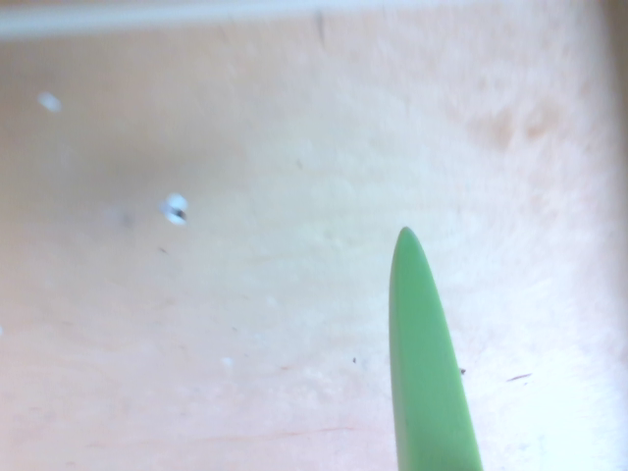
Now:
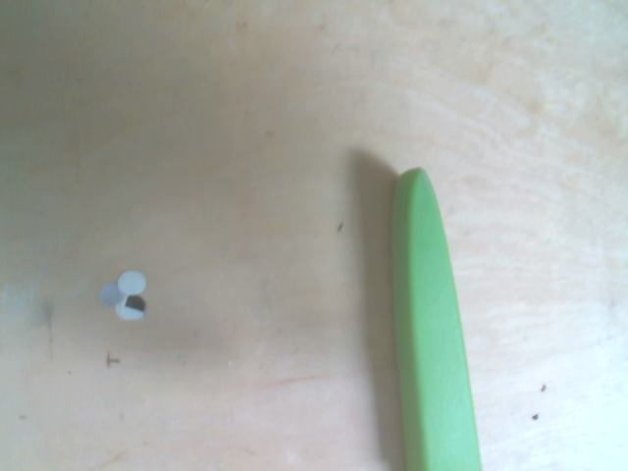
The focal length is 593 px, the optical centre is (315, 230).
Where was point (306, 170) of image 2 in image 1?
[276, 130]
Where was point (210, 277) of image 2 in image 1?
[221, 196]
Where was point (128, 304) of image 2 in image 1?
[173, 213]
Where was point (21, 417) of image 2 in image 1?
[111, 281]
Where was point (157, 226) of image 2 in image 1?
[189, 166]
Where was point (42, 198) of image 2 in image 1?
[121, 151]
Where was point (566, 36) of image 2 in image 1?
[429, 46]
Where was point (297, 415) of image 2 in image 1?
[276, 277]
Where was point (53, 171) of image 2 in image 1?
[127, 135]
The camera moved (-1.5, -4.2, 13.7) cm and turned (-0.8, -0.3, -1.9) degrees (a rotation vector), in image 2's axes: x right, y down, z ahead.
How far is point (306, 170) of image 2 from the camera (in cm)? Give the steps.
In image 1: (276, 130)
Lens distortion: small
Corrected for the turn = (276, 130) rotated by (0.8, 0.3, 1.9) degrees = (283, 120)
Parallax in y = 120 - 170 = -50 px
Pixels from centre = 120 - 230 = -110 px
Depth = (focal length · move down - pixels from centre · move ahead) / parallax = (593 · (-4.2) - (-110) · 13.7) / (-50) = (-2490.6 - (-1507)) / (-50) = -983.6 / (-50) = 19.7 cm
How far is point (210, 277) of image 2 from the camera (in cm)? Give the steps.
In image 1: (221, 196)
Lens distortion: small
Corrected for the turn = (221, 196) rotated by (0.8, 0.3, 1.9) degrees = (225, 185)
Parallax in y = 185 - 277 = -92 px
Pixels from centre = 185 - 230 = -45 px
Depth = (focal length · move down - pixels from centre · move ahead) / parallax = (593 · (-4.2) - (-45) · 13.7) / (-92) = (-2490.6 - (-616.5)) / (-92) = -1874.1 / (-92) = 20.4 cm
